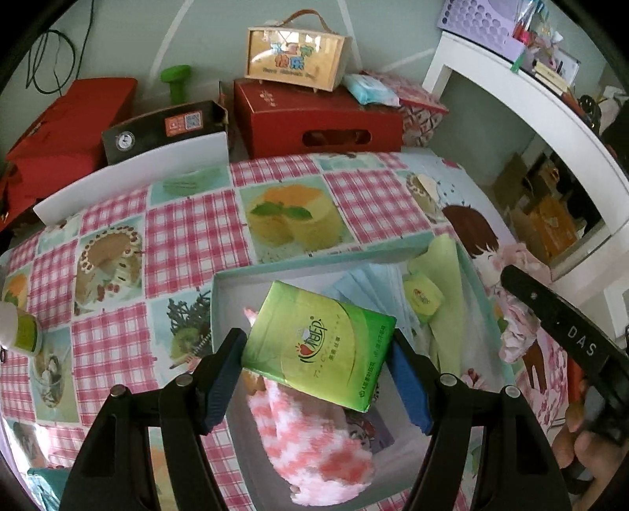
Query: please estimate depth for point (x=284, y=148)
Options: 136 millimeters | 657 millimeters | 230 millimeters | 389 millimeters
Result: 389 millimeters
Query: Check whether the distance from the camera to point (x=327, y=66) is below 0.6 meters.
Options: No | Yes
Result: Yes
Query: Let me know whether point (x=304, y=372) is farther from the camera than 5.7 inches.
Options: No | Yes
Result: No
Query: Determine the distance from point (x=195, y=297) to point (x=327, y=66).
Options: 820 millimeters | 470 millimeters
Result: 470 millimeters
